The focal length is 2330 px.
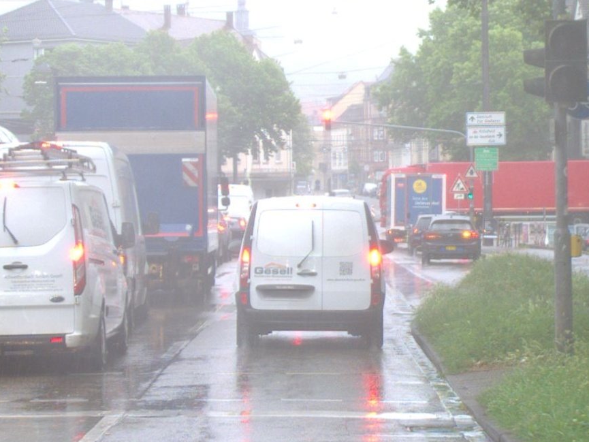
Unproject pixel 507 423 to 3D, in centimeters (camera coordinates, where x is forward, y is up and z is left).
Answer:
(1785, -154, -163)

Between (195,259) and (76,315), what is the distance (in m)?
16.4

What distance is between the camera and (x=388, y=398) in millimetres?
26847

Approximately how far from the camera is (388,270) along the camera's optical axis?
26910 mm

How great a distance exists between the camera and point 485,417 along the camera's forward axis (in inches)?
759

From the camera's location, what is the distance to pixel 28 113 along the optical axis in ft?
130

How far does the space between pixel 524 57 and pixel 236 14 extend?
21.8 metres

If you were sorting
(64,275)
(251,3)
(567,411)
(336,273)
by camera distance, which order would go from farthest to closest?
(251,3), (336,273), (64,275), (567,411)

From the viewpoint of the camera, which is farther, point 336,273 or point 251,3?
point 251,3

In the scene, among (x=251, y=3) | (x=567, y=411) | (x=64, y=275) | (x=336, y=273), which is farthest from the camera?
(x=251, y=3)

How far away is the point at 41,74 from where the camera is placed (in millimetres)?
39311

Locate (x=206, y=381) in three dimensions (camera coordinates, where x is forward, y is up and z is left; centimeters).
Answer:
(3929, -269, 148)

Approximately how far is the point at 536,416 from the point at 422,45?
2928mm

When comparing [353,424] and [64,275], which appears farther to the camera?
[353,424]

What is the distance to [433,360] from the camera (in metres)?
26.8

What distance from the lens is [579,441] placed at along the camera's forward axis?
14858 mm

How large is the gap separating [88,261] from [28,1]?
16.8 meters

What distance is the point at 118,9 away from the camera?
1541 inches

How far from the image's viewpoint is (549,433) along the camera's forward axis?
15.9 m

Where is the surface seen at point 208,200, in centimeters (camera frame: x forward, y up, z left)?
(3929, 34, 144)

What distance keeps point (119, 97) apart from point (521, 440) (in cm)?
2373

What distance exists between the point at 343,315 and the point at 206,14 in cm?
1338

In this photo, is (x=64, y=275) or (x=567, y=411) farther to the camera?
(x=64, y=275)
